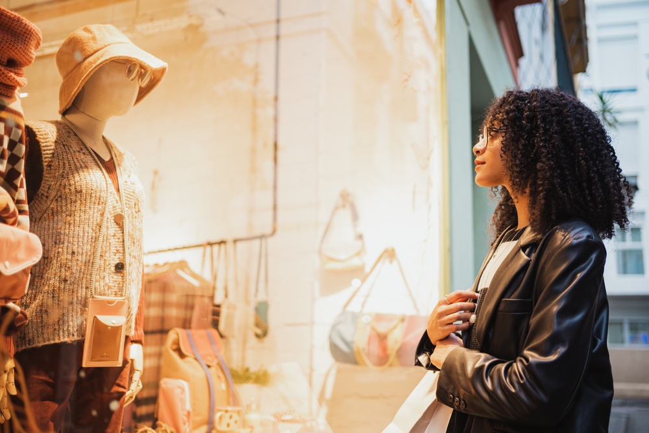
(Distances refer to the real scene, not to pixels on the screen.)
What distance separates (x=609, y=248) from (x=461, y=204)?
1.98 meters

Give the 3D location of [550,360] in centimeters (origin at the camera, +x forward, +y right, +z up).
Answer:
(112, 47, -30)

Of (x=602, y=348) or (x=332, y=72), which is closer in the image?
(x=602, y=348)

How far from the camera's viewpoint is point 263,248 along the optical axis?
8.41 ft

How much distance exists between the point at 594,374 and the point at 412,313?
1878mm

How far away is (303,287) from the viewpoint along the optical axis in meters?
2.72

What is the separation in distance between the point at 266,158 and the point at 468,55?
2.26m

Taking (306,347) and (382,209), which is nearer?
(306,347)

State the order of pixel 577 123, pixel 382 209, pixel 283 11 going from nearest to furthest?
pixel 577 123 < pixel 283 11 < pixel 382 209

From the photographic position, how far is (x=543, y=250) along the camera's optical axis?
1.28m

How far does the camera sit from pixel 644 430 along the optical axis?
3.93 metres

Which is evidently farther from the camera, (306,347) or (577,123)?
(306,347)

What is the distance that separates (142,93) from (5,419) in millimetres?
927

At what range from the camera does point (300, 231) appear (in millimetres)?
2730

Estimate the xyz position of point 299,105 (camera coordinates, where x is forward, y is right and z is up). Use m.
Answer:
(2.78, -0.13, 0.57)

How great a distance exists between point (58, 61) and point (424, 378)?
4.39 ft

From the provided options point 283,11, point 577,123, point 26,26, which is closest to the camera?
point 26,26

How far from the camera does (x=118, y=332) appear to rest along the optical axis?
4.57 ft

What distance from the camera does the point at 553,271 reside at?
1.20m

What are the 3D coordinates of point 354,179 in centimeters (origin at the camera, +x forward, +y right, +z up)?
(309, 17, 21)

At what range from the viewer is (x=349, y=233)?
3.00 m

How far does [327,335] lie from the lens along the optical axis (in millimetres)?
2807

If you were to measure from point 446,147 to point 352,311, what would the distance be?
4.20 feet
